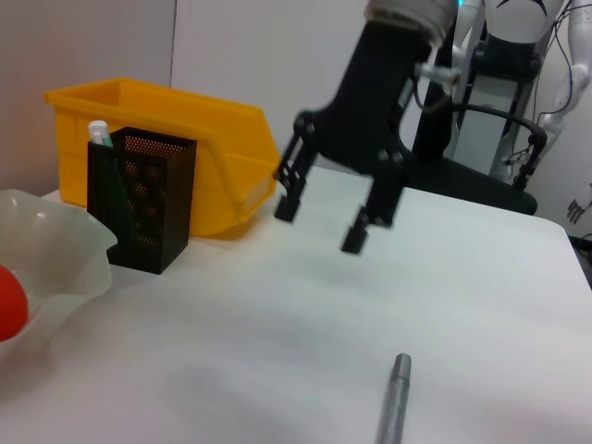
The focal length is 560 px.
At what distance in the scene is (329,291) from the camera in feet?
1.706

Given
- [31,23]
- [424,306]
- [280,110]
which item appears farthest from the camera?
[280,110]

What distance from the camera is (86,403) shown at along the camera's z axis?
35.0cm

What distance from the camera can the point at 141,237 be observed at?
49.1 centimetres

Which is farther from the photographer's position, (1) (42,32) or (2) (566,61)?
(2) (566,61)

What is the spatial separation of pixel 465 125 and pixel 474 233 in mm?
1845

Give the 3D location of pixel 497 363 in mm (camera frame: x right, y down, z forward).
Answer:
(166, 112, 455)

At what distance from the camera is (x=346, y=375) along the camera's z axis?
0.413 metres

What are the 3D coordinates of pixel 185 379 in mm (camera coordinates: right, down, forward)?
(-70, 105, 383)

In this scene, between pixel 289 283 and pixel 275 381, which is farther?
pixel 289 283

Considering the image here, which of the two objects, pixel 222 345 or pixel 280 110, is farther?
pixel 280 110

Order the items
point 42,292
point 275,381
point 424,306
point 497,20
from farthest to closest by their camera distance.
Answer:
point 497,20 → point 424,306 → point 42,292 → point 275,381

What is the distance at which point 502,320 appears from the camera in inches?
20.47

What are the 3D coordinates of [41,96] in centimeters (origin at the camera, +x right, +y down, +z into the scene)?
(-27.5, -14.2, 63.0)

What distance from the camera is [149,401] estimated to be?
1.176 ft

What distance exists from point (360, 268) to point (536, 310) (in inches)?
6.76

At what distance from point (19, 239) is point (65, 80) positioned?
266 millimetres

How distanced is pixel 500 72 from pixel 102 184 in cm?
217.0

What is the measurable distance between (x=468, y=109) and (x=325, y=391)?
1.947 meters

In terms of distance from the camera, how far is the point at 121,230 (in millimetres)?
492

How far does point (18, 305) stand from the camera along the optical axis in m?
0.383

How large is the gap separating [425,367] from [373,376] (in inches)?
1.87

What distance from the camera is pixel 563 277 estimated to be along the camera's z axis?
2.065ft
